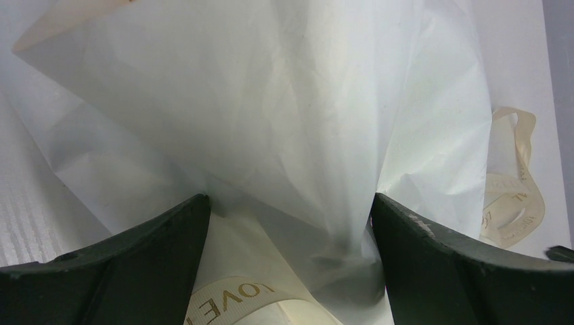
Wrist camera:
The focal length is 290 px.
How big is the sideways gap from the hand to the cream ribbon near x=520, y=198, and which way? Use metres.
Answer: That's 0.284 m to the right.
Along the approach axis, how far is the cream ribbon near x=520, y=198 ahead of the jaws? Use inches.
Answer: 4.4 in along the approach axis.
